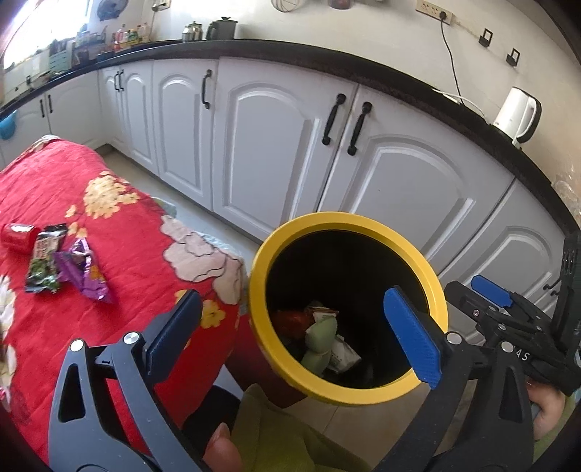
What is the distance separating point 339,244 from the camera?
14.08 inches

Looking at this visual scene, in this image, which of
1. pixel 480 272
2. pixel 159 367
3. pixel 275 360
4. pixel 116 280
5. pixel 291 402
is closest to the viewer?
pixel 159 367

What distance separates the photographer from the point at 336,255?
373mm

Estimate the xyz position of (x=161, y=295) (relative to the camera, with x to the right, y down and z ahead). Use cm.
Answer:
(-9.8, 4.9, 14.5)

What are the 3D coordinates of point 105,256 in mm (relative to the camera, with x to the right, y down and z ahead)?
(-166, 22, 150)

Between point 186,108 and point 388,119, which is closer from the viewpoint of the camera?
point 388,119

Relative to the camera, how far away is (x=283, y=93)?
0.46m

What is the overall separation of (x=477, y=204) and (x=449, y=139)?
0.16 meters

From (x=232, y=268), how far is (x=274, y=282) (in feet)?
0.38

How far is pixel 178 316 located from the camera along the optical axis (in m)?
0.08

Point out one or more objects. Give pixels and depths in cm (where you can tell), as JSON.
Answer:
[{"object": "dark wrapper", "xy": [45, 263]}, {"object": "red floral cloth", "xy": [127, 225], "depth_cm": 17.3}, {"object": "green mesh pouch", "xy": [320, 341]}, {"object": "purple wrapper", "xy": [82, 271]}, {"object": "yellow-rimmed trash bin", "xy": [429, 269], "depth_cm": 29.3}, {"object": "red can", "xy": [18, 236]}]

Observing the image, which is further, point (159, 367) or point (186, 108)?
point (186, 108)

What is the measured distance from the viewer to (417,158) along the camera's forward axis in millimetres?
396

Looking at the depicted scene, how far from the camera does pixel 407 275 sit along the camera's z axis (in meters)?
0.32

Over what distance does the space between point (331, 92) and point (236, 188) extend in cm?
44.5

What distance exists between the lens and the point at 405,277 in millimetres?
323

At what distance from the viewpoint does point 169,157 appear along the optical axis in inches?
32.70

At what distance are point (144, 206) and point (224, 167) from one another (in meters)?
0.54
